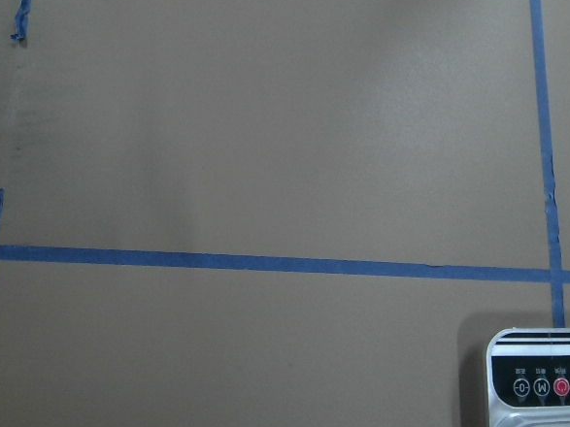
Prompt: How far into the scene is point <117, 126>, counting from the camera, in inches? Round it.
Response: About 13 inches.

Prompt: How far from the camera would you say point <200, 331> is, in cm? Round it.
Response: Its depth is about 30 centimeters.

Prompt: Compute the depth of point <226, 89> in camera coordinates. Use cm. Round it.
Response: Approximately 33 centimeters.

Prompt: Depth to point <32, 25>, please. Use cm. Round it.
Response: About 33 centimeters.

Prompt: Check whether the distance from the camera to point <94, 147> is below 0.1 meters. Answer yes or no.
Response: no

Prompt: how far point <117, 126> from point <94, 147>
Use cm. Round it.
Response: About 2 centimeters apart.

